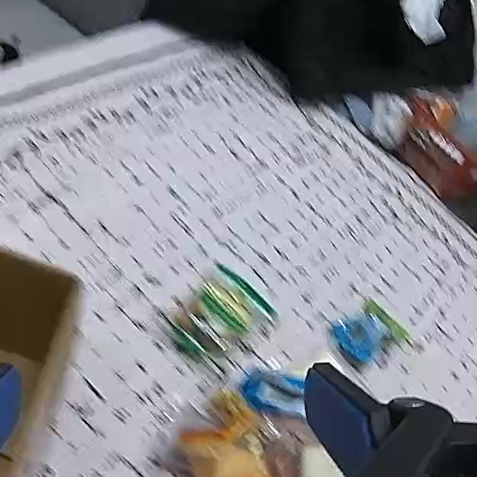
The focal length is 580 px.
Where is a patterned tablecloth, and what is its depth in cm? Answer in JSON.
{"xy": [93, 169], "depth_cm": 48.5}
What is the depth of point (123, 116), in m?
0.547
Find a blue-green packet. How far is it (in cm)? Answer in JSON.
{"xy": [367, 335], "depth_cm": 43.2}
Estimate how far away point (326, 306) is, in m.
0.468
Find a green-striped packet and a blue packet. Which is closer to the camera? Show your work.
Green-striped packet: pixel (221, 312), depth ~ 40.6 cm
Blue packet: pixel (271, 389), depth ~ 36.4 cm
Depths: 36.4 < 40.6
Answer: blue packet
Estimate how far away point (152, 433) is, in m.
0.346
